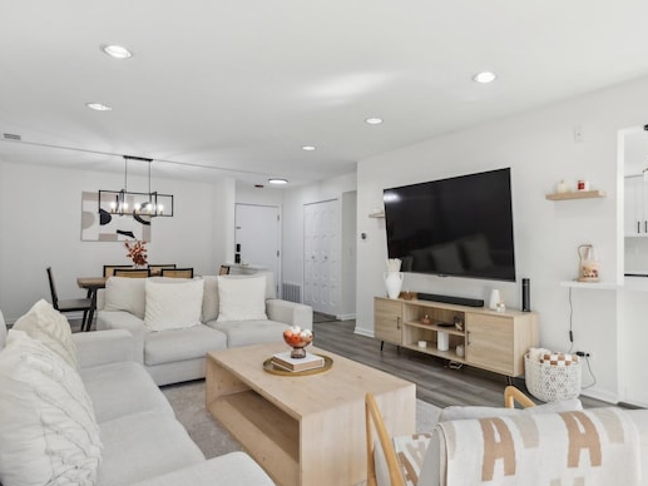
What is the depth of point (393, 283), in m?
4.54
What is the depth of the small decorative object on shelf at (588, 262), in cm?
314.8
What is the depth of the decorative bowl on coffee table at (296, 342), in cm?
252.5
